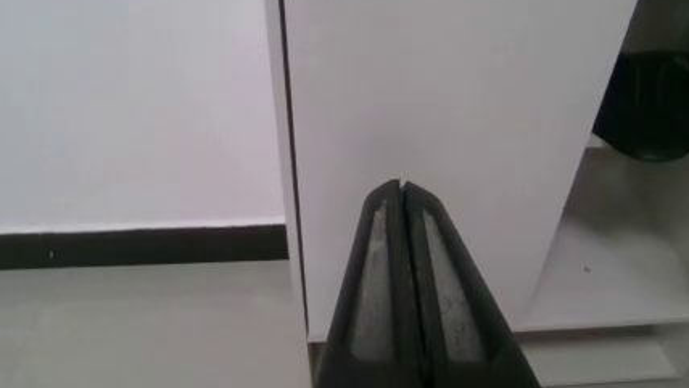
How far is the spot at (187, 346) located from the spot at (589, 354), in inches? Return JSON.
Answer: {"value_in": 23.6}
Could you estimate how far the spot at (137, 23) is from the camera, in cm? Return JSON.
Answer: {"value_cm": 66.1}
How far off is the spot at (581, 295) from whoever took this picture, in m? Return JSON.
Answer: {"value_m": 0.668}
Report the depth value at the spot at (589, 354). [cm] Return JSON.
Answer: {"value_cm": 76.3}
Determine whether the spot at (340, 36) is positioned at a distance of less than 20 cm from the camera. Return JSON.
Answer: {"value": false}
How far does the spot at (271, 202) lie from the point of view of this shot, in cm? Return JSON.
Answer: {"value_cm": 82.2}
